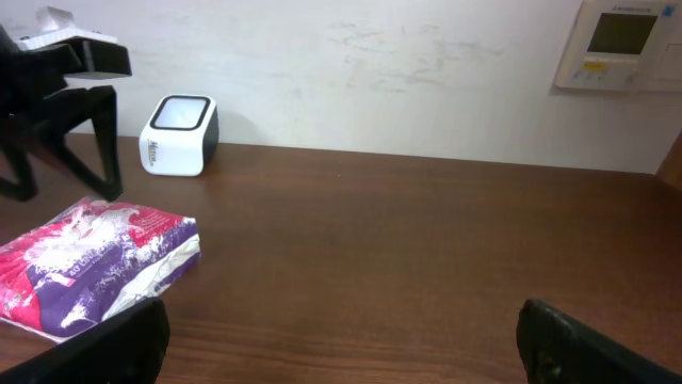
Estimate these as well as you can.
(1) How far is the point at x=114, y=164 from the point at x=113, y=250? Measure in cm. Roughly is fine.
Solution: 7 centimetres
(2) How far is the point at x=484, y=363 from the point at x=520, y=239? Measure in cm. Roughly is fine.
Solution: 20 centimetres
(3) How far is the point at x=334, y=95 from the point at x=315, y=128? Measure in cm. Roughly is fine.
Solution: 7 centimetres
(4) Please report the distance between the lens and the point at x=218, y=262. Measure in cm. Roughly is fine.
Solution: 35 centimetres
